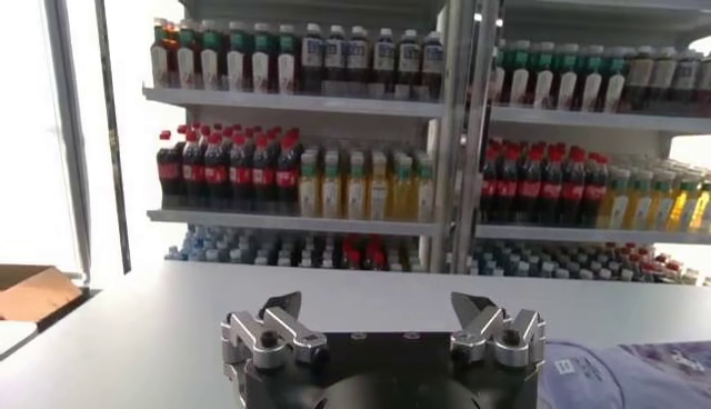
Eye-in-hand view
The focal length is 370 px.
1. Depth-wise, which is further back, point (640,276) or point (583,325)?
Point (640,276).
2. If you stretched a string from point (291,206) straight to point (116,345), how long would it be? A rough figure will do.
Approx. 31 inches.
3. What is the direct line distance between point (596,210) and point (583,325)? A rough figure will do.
Approx. 33 inches.
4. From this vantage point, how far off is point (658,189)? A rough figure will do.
Approx. 46 inches.
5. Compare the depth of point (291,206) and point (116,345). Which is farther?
Point (291,206).
